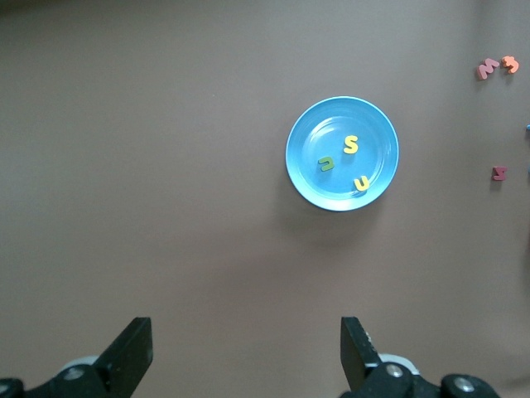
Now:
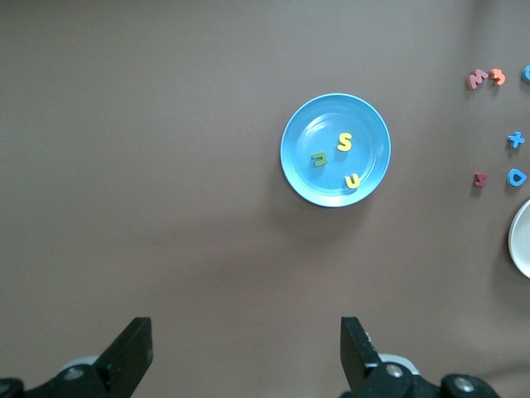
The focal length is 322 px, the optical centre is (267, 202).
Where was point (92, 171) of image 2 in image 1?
[108, 189]
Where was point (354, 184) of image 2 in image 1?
[363, 186]
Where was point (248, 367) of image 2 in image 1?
[269, 375]
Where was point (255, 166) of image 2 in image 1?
[262, 174]
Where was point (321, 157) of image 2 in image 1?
[328, 162]
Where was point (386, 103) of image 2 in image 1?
[391, 102]
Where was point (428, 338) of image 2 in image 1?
[455, 342]
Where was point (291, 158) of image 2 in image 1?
[298, 165]
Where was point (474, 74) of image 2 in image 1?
[483, 64]
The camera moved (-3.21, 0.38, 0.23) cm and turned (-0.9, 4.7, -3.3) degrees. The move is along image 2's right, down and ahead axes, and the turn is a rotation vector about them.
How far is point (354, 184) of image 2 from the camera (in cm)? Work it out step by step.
Same point in image 1: (363, 186)
Lens distortion: small
Without the rotation = (363, 186) rotated by (0.9, -4.7, 3.3) degrees = (336, 186)
Disparity in x = 336 − 354 = -18 px
Pixels from centre = 336 − 267 = 69 px
Depth = (focal length × move right − pixels from centre × move ahead) ÷ disparity = (322 × (-3.21) − 69 × 0.23) ÷ (-18) = (-1033.62 − 15.87) ÷ (-18) = -1049.49 ÷ (-18) = 58.3 cm
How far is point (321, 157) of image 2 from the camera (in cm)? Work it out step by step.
Same point in image 1: (328, 162)
Lens distortion: small
Without the rotation = (328, 162) rotated by (0.9, -4.7, 3.3) degrees = (303, 160)
Disparity in x = 303 − 321 = -18 px
Pixels from centre = 303 − 267 = 36 px
Depth = (focal length × move right − pixels from centre × move ahead) ÷ disparity = (322 × (-3.21) − 36 × 0.23) ÷ (-18) = (-1033.62 − 8.28) ÷ (-18) = -1041.9 ÷ (-18) = 57.9 cm
